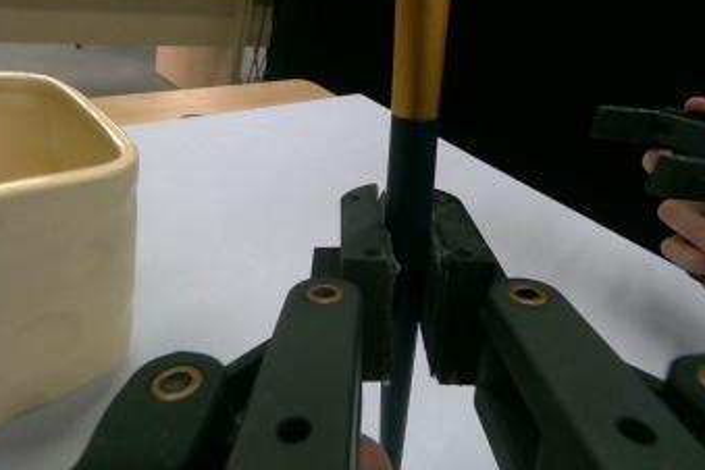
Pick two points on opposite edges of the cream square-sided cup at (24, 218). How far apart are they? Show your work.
True size ≈ 13.3 cm
Opposite edges: (24, 73), (24, 410)
Size in pixels = 410 - 73 = 337 px
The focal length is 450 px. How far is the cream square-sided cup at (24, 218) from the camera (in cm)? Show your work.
Depth = focal length * true size / size in pixels = 450 * 13.3 / 337 = 17.8 cm
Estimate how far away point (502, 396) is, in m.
0.074
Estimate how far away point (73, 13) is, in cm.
137.5
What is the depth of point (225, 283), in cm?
27.5
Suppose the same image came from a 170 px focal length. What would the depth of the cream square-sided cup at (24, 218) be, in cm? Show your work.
Depth = focal length * true size / size in pixels = 170 * 13.3 / 337 = 6.7 cm
